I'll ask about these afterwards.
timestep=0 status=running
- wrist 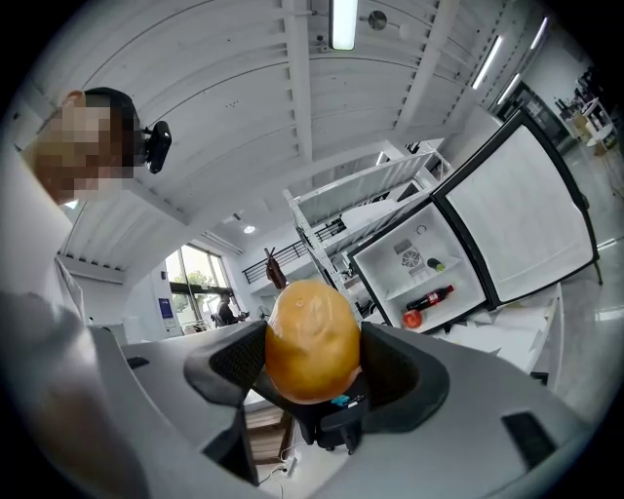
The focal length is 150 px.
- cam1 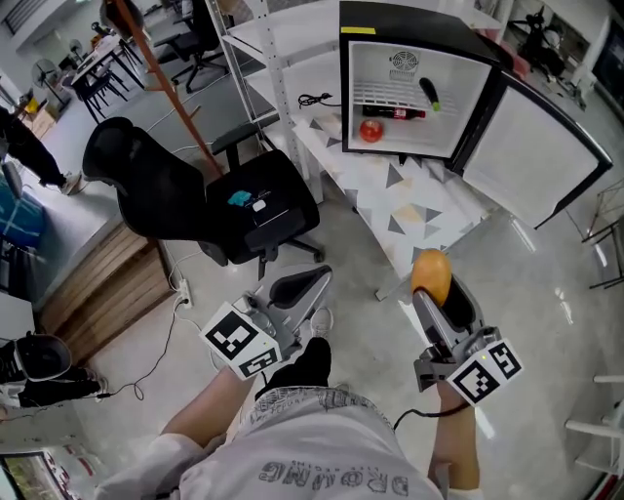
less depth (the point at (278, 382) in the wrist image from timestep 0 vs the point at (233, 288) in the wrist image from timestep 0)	the point at (278, 382) in the wrist image from timestep 0
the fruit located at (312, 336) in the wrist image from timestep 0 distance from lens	0.09m
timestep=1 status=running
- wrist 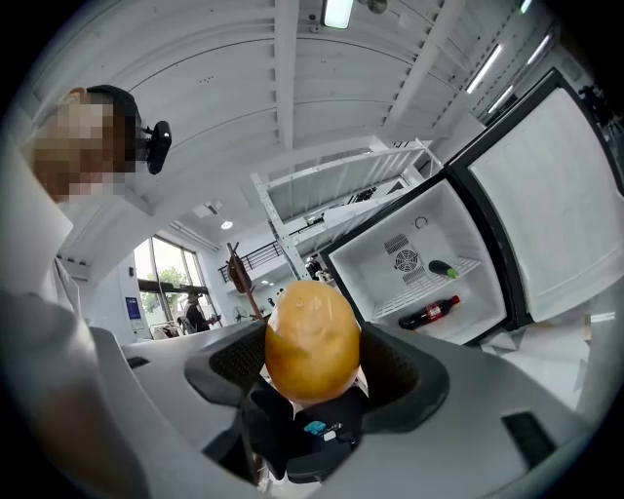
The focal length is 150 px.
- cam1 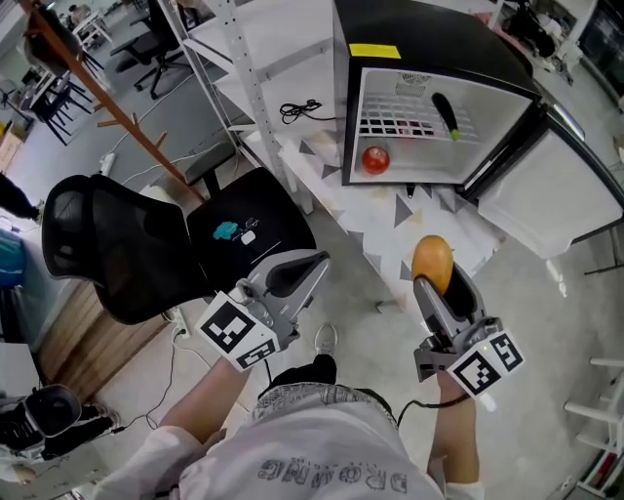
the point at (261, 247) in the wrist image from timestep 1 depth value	6.30m
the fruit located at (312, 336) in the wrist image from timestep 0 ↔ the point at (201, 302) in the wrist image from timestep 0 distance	5.22m
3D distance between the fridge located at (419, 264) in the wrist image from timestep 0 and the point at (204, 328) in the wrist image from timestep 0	4.22m
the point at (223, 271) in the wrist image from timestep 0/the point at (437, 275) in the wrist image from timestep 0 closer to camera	the point at (437, 275) in the wrist image from timestep 0
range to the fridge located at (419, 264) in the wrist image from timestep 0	0.63m
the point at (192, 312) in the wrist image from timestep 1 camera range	1.72m
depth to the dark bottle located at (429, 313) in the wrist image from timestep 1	0.42m
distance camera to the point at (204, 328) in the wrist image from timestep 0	2.81m
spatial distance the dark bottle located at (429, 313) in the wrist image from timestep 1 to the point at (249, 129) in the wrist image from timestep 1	2.08m
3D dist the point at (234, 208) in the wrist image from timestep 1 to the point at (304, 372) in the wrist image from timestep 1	5.71m
